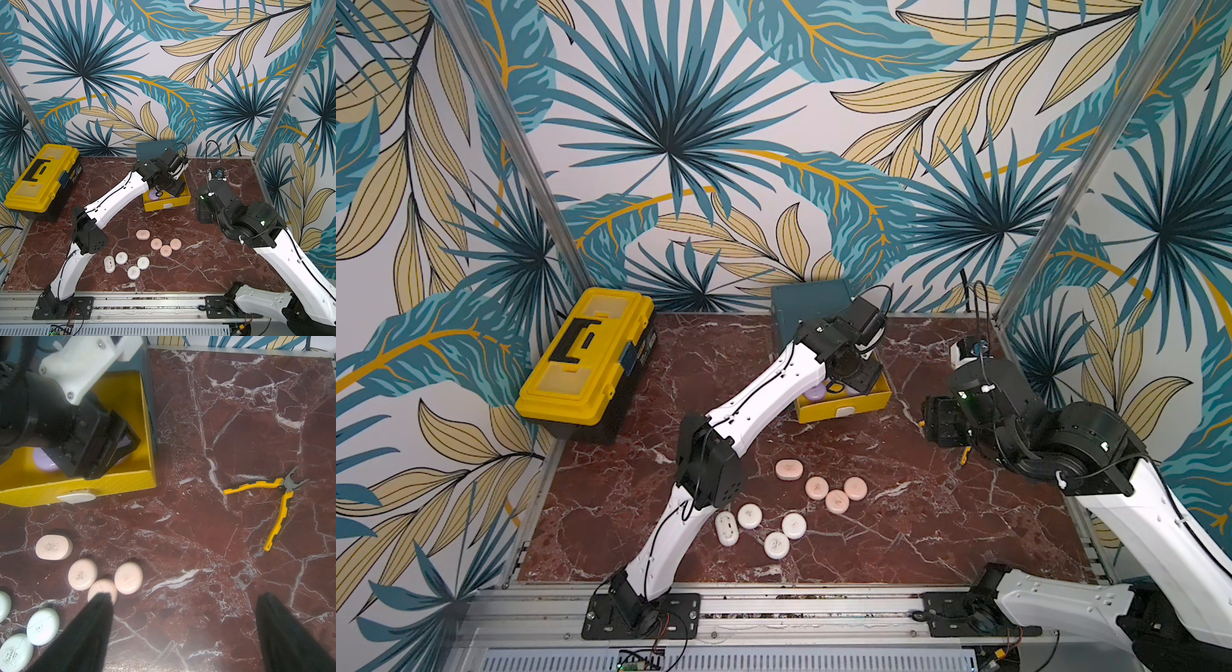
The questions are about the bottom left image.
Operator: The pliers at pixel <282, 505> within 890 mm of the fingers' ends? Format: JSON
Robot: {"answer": true}
